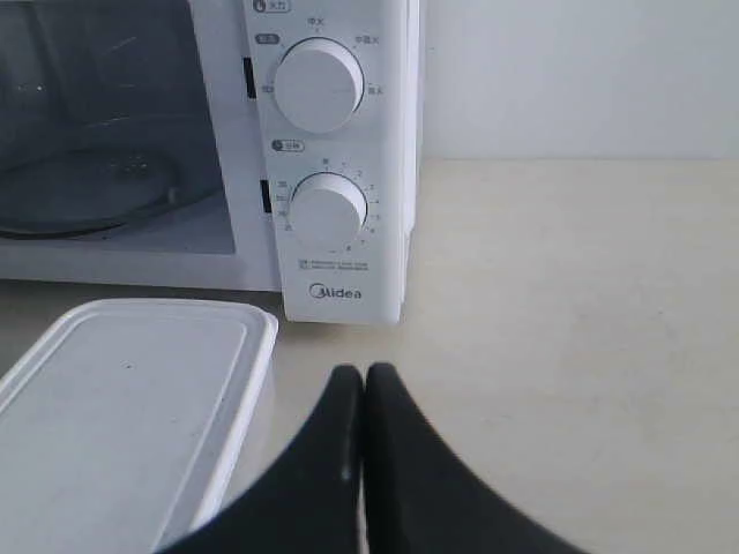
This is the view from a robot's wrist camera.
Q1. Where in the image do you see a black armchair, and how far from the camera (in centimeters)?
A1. The camera can't see the black armchair from here.

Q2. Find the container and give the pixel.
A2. [122, 404]

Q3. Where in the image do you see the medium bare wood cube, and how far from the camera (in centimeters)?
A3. I don't see any medium bare wood cube in this image.

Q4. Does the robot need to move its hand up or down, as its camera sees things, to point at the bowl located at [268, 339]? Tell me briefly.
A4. I don't see the bowl anywhere in the frame.

